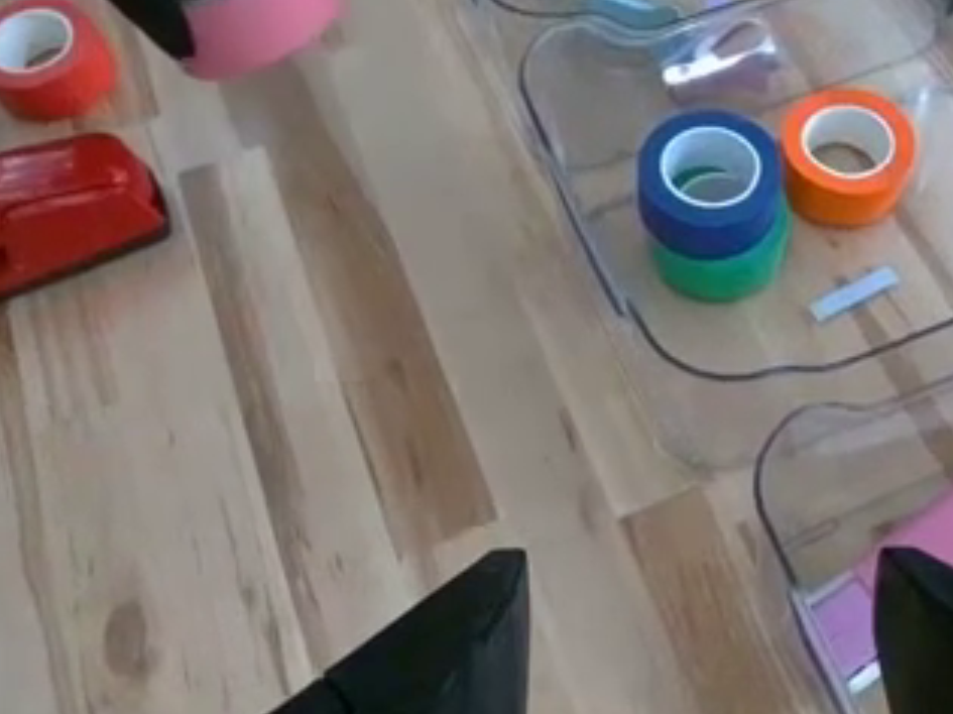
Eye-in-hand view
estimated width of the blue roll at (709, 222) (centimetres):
6.1
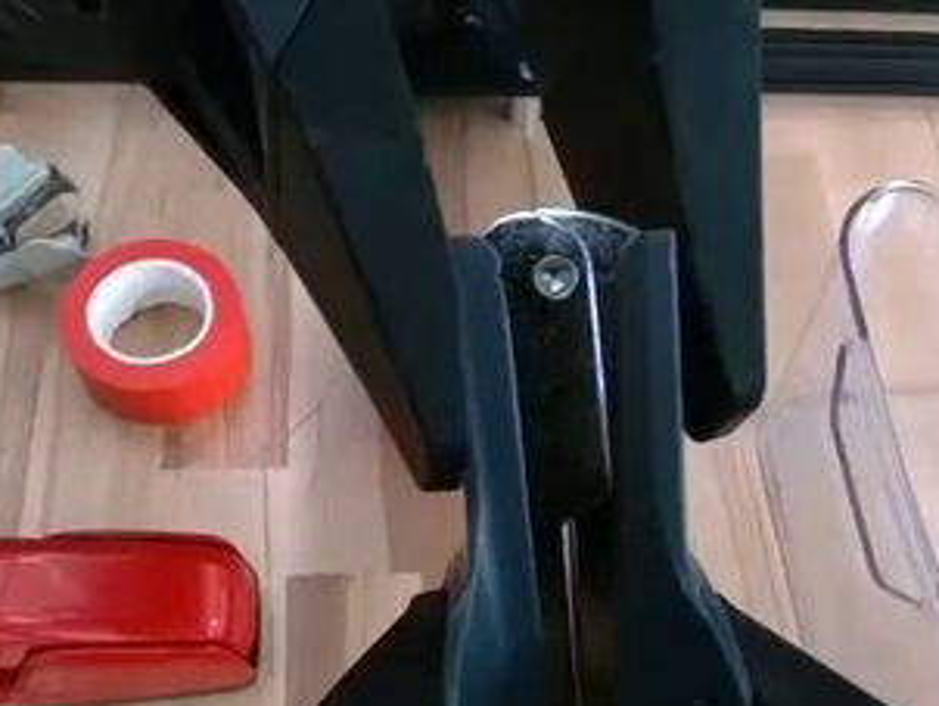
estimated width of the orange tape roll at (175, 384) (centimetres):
5.9
